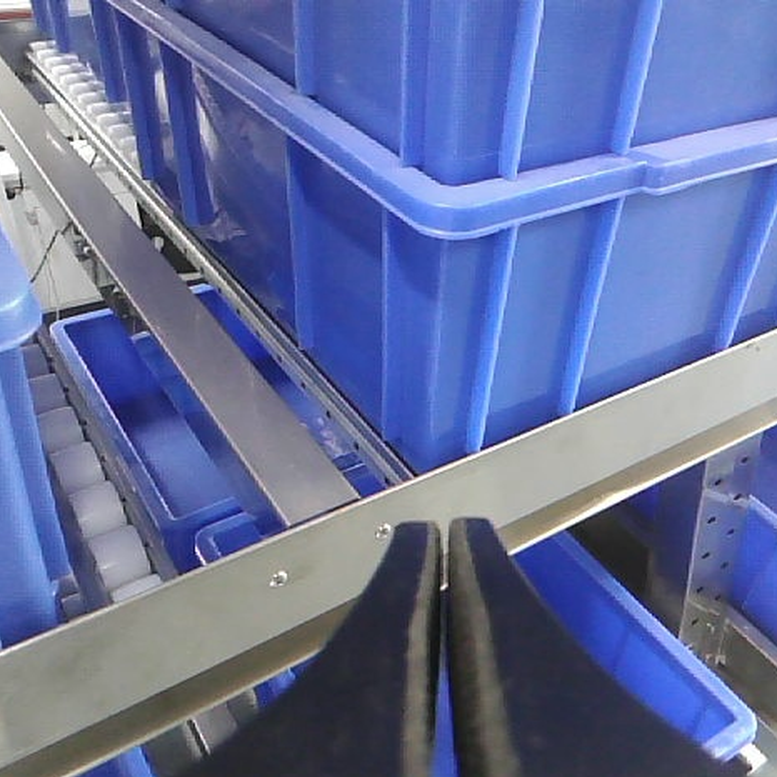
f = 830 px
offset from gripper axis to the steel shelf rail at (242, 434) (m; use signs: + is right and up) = [-0.10, -0.11]
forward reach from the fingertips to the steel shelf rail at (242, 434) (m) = 0.30
